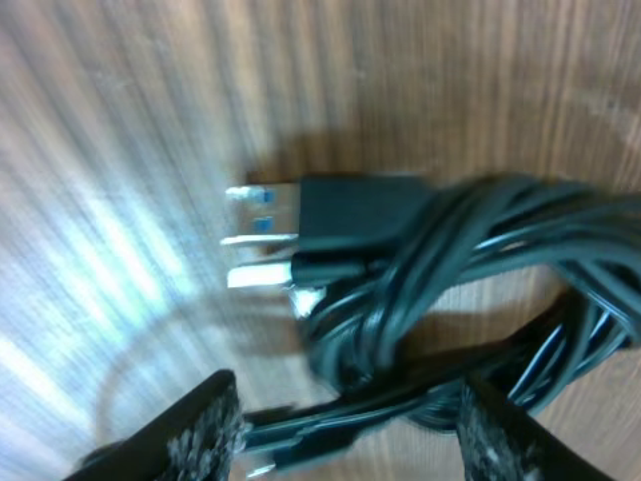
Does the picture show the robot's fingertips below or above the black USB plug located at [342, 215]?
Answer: Below
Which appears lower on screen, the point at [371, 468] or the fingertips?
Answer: The point at [371, 468]
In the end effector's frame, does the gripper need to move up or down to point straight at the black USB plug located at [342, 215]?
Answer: Up
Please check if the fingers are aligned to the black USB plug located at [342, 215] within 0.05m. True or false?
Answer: True
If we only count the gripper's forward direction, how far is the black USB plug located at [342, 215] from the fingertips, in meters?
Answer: 0.01m
